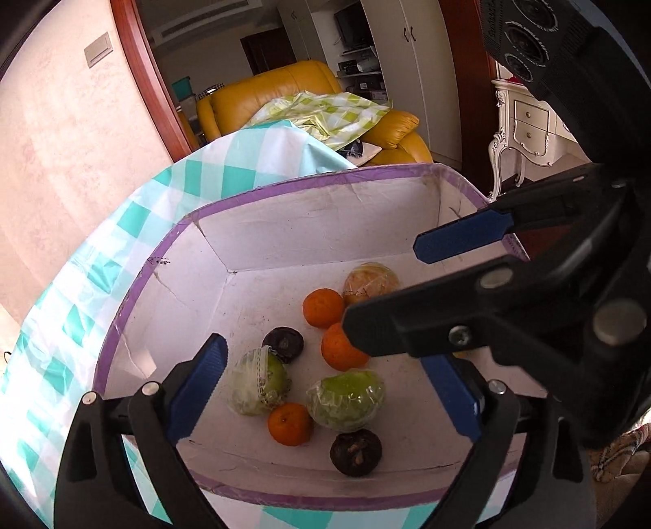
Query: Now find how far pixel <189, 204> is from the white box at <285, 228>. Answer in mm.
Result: 193 millimetres
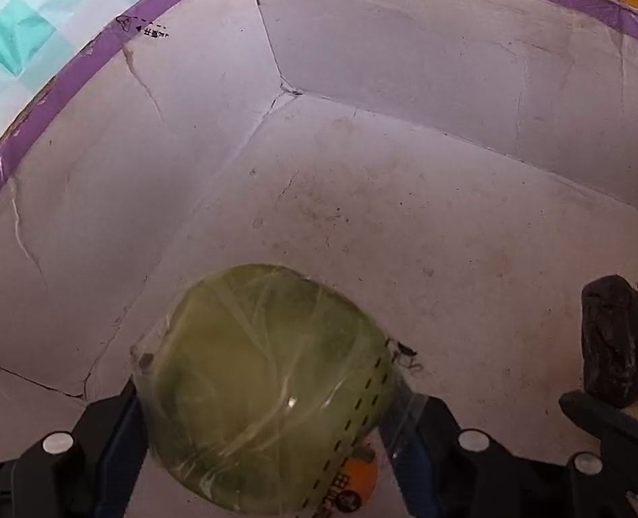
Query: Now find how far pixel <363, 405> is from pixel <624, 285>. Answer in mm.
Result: 78 millimetres
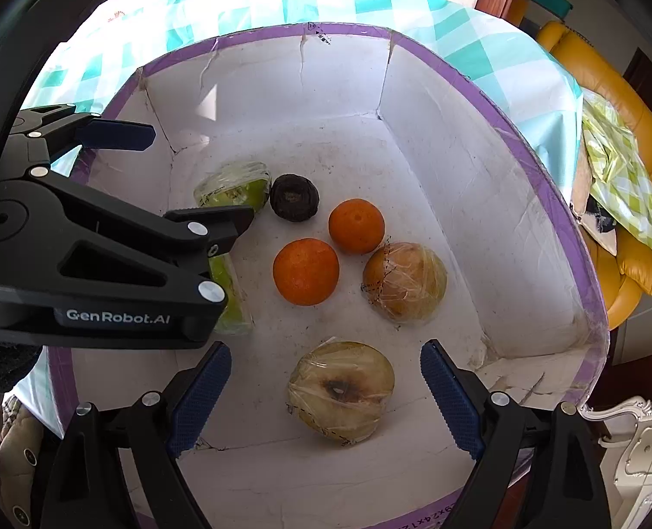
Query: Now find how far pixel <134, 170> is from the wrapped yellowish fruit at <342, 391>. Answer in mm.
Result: 217 millimetres
